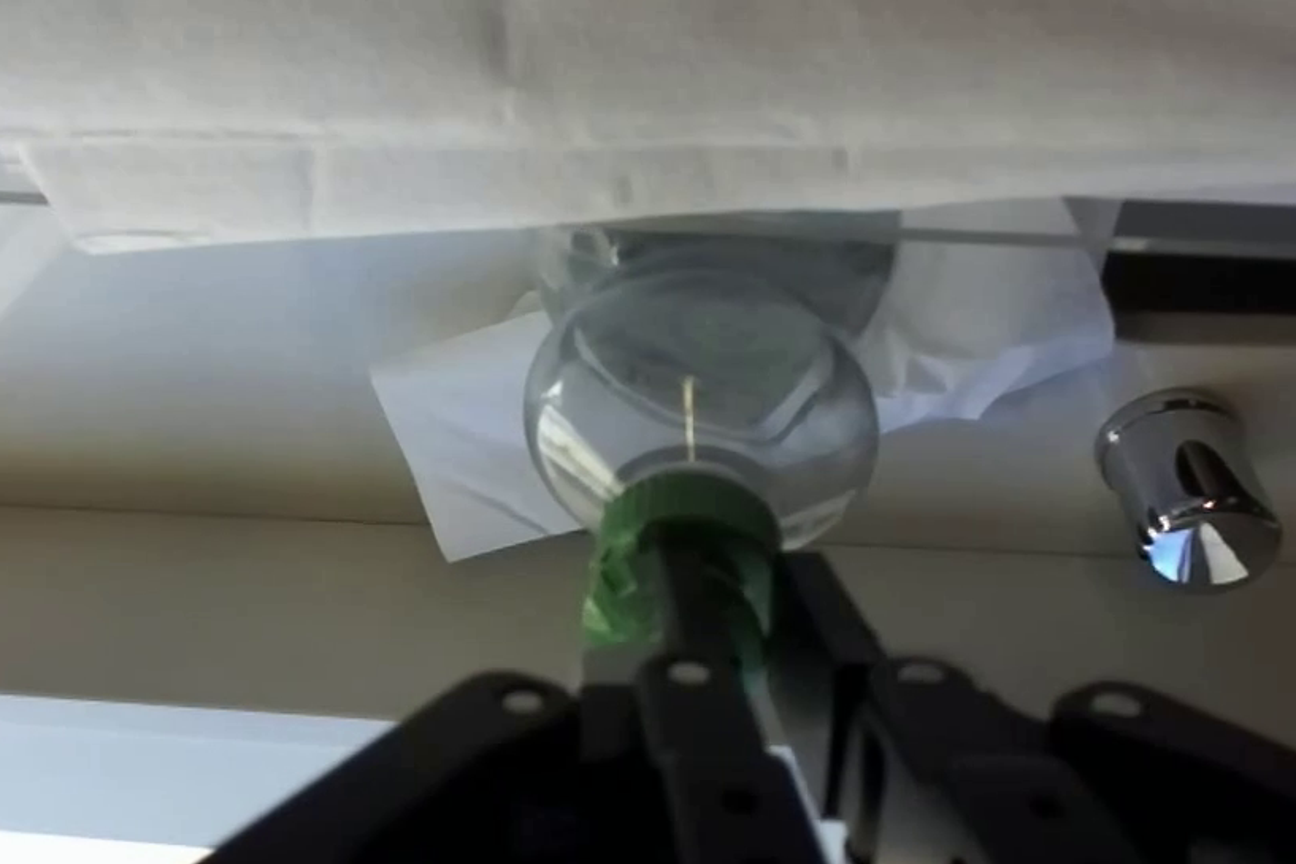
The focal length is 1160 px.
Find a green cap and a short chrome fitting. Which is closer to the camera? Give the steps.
Green cap: at (682, 501), depth ≈ 17.7 cm
Short chrome fitting: at (1198, 493), depth ≈ 37.3 cm
Depths: 17.7 < 37.3
Closer to the camera: green cap
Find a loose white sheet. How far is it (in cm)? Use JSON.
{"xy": [471, 447], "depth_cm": 40.9}
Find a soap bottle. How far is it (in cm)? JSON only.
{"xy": [698, 393], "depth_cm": 19.5}
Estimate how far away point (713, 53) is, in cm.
15.9
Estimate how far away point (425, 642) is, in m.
0.446
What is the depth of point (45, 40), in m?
0.171
